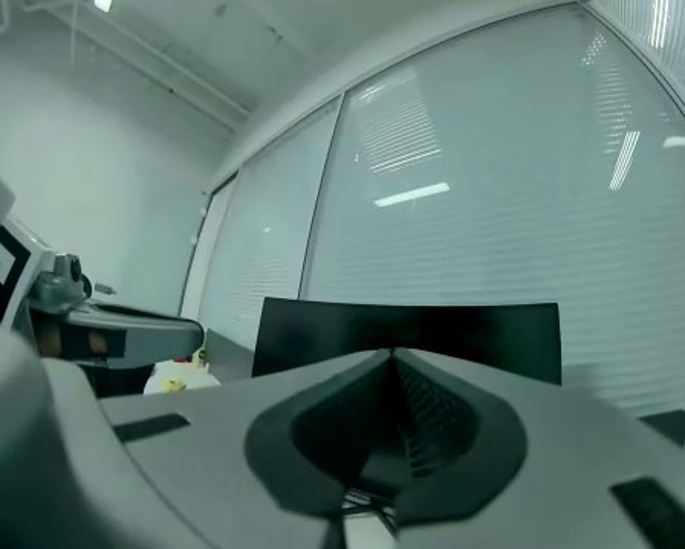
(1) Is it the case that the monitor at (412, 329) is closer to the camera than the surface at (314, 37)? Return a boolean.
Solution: true
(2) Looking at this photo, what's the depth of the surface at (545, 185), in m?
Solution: 0.359 m
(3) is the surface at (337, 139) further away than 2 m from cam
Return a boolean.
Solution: false
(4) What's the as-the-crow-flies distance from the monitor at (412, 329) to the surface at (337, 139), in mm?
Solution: 923 mm
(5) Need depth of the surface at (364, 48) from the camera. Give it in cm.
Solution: 101.3 cm
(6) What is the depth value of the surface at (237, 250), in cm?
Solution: 138.8 cm
